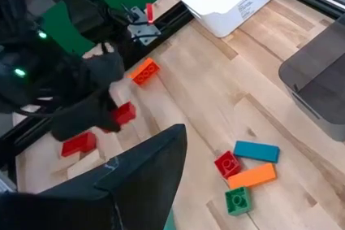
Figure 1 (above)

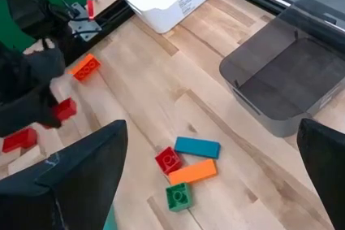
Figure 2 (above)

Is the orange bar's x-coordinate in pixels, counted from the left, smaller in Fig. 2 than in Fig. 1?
yes
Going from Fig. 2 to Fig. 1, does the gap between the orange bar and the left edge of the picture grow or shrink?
grow
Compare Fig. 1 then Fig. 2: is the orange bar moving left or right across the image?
left
